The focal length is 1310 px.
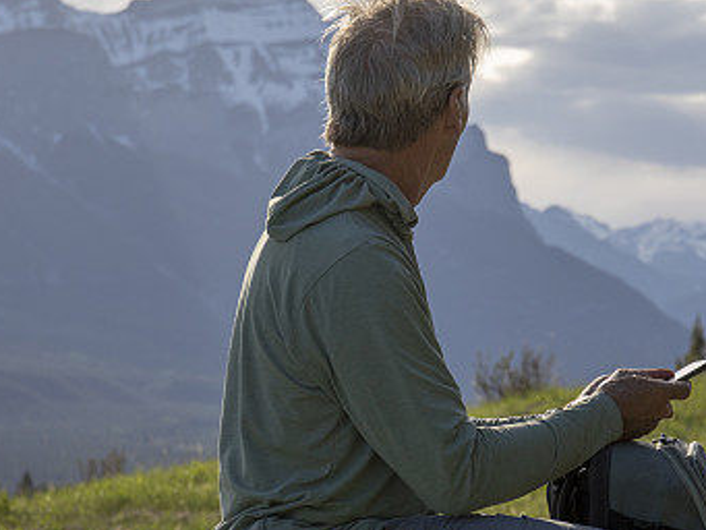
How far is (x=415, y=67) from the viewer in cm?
333

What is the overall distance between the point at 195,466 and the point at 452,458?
1261cm

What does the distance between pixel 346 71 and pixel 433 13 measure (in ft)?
0.86

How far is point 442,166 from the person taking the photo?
3.57 meters

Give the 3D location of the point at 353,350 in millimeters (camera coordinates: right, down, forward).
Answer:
(0, 206, 3132)

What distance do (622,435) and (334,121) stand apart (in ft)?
3.69

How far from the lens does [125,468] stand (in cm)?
1841

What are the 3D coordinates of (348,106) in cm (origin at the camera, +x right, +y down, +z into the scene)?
(-1, -40, 342)

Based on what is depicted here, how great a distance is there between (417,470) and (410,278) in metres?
0.47

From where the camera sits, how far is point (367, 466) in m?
3.33

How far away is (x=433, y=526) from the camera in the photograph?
3.30m

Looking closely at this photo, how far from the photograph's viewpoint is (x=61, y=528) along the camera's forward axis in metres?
12.5

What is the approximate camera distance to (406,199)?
3.47 m

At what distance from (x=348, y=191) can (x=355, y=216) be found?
66 mm

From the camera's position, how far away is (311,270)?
3.21 m

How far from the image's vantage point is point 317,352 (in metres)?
3.23

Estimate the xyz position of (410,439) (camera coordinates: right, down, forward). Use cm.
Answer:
(14, 42, 313)

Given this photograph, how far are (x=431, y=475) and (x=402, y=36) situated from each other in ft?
3.60
